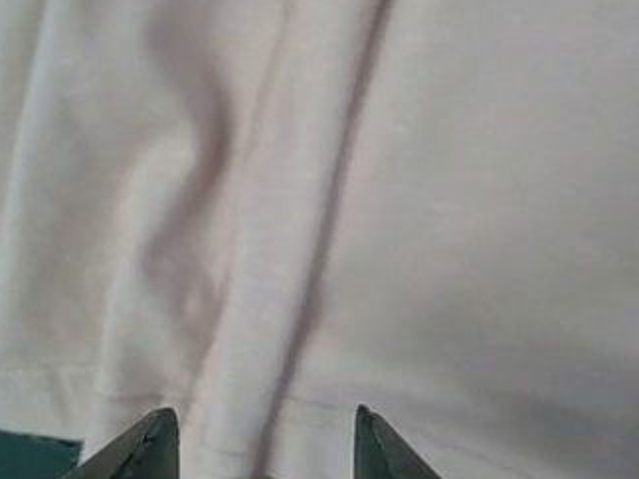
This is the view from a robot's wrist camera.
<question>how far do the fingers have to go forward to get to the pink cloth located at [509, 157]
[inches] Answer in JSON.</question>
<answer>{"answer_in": 2.3}</answer>
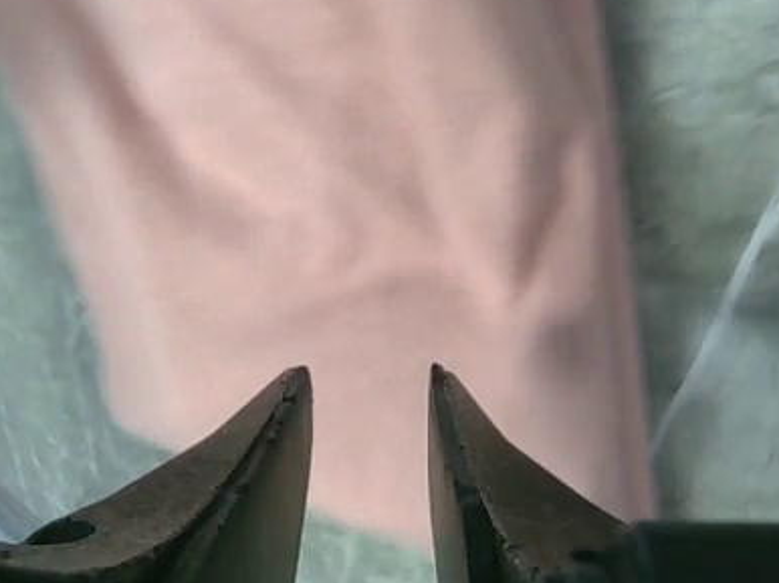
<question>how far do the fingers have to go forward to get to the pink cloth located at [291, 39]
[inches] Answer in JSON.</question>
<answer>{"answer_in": 2.6}</answer>
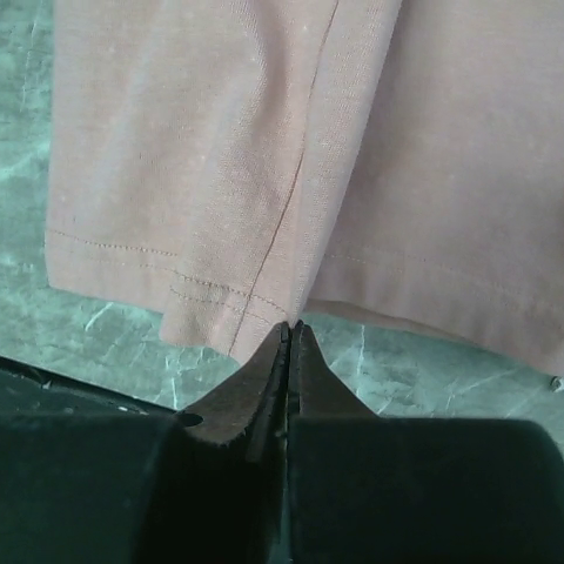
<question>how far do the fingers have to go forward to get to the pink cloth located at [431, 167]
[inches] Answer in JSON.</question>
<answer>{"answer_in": 2.3}</answer>
